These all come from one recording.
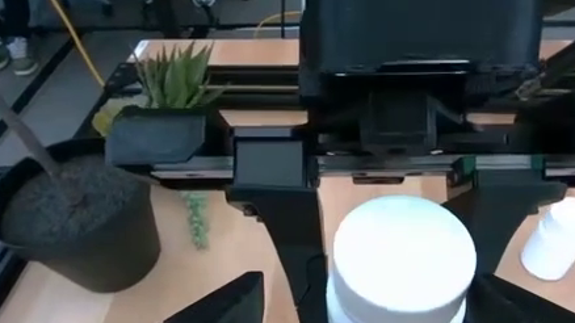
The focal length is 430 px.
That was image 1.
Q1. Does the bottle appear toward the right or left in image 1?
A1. right

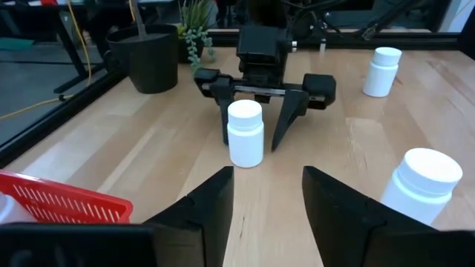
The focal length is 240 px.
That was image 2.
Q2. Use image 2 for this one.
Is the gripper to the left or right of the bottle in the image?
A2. left

